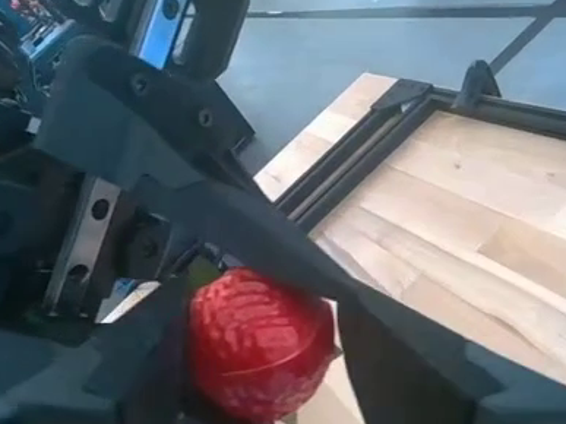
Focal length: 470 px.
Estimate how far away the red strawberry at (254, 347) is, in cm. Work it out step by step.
True size ≈ 2.7 cm
Edges: (228, 411), (280, 286)
Apparent size = sqrt((280 - 228)^2 + (411 - 286)^2) = 135 px
Depth = focal length * true size / apparent size = 470 * 2.7 / 135 = 9.4 cm
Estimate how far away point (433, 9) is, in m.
2.646
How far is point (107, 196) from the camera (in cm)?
14.5
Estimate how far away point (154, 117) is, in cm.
12.1
